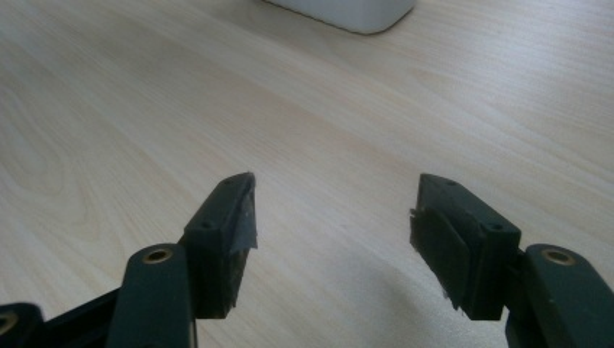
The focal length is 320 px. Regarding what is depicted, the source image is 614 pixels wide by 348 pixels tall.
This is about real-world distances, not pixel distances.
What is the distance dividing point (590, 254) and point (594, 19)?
173 mm

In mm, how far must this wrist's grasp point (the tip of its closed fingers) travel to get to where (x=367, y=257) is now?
44

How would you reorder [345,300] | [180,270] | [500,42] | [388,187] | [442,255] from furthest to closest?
[500,42] > [388,187] > [345,300] > [442,255] > [180,270]

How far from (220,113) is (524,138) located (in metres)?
0.174

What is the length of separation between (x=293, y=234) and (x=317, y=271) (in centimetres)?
2.1

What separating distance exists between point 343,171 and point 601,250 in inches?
4.45

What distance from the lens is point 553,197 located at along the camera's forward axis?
0.144 meters

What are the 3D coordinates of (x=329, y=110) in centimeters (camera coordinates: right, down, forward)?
(1.4, -3.8, 19.0)

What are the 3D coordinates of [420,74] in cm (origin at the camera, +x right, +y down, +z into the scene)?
(7.2, -6.3, 19.9)

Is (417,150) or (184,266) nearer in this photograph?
(184,266)

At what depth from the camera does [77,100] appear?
0.226 meters

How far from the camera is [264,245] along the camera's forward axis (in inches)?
5.82

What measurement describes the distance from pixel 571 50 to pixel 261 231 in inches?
8.60

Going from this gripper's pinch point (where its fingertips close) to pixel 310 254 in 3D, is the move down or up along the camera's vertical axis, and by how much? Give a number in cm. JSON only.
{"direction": "down", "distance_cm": 3.0}

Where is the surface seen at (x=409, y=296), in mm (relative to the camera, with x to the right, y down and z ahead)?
(42, 50, 128)

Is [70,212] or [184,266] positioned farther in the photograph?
[70,212]

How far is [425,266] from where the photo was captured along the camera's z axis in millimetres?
134

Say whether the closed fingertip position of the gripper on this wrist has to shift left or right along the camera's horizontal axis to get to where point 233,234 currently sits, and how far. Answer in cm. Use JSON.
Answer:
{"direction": "left", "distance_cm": 2.7}

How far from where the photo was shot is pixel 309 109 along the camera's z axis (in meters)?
0.193

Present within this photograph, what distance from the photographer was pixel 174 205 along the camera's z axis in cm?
16.6

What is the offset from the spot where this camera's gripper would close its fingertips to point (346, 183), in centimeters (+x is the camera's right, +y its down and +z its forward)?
(1.2, -0.2, 4.9)

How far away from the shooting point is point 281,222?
0.503ft

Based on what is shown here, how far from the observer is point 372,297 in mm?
130

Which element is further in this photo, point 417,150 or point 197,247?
point 417,150

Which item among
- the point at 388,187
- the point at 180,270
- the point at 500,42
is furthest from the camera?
the point at 500,42

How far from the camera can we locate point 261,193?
6.46 inches

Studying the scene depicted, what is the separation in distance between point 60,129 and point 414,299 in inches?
9.47
